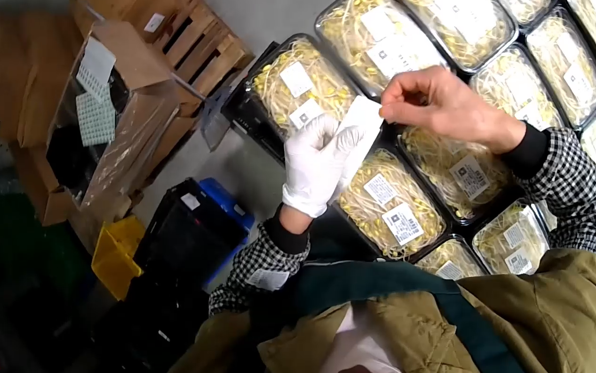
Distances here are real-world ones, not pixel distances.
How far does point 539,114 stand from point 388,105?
0.852 ft

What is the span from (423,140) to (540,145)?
0.17m

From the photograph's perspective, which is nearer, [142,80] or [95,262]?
[142,80]

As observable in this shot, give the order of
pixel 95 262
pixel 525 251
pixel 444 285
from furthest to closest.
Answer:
1. pixel 95 262
2. pixel 525 251
3. pixel 444 285

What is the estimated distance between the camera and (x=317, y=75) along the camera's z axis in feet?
1.20

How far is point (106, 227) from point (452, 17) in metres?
2.11

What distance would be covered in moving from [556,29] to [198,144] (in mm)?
1634

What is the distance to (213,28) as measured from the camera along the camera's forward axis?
1249 mm

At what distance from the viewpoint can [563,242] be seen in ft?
0.73

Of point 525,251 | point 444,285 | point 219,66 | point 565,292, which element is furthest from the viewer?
point 219,66

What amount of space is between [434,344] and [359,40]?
1.147 feet

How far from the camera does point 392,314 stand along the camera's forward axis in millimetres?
224

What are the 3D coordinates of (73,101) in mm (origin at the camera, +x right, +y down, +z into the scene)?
(-979, -323, 930)

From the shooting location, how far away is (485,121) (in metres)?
0.22

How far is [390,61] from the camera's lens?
0.33m

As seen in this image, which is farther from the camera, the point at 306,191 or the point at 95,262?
the point at 95,262

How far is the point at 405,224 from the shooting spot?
1.320 feet

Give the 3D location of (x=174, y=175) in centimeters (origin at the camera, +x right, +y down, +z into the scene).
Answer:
(-74.3, -5.3, 164.6)

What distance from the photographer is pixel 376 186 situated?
15.53 inches

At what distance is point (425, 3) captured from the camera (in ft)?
0.98

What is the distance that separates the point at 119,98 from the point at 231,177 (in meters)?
0.79

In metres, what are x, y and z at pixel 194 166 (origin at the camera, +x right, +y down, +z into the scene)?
(-0.597, -0.104, 1.607)

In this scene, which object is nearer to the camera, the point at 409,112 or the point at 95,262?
the point at 409,112
